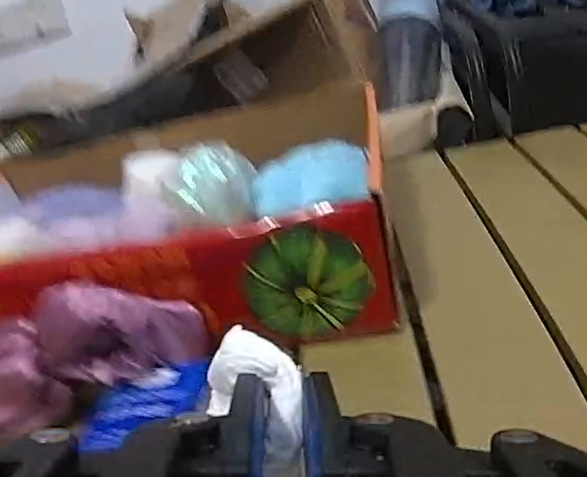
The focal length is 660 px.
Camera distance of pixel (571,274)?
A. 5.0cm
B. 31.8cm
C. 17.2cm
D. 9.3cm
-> B
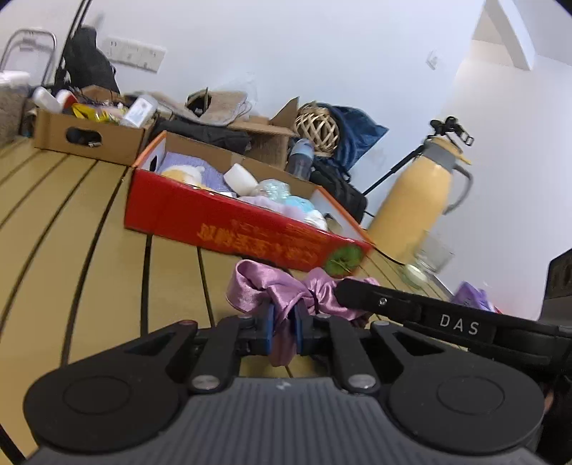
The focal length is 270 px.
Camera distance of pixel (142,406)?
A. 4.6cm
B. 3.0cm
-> A
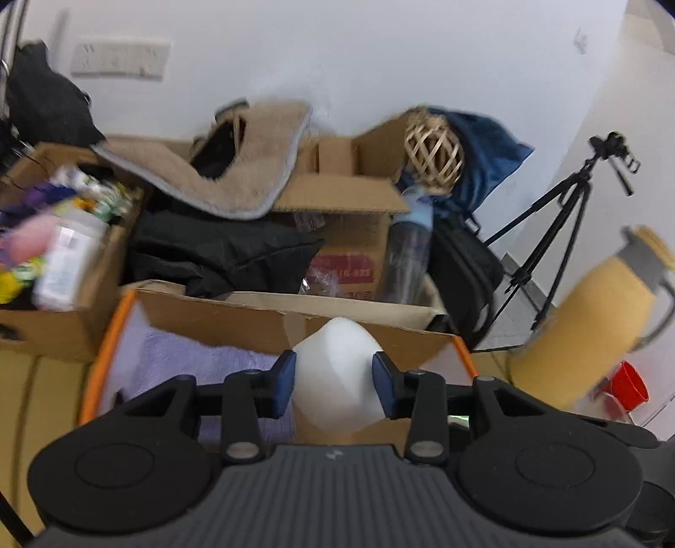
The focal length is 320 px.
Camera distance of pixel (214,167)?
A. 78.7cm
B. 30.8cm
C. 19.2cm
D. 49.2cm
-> D
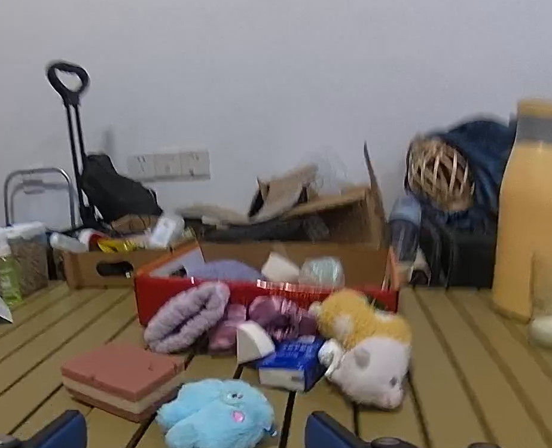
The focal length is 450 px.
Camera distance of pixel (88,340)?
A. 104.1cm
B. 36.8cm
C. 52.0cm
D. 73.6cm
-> C
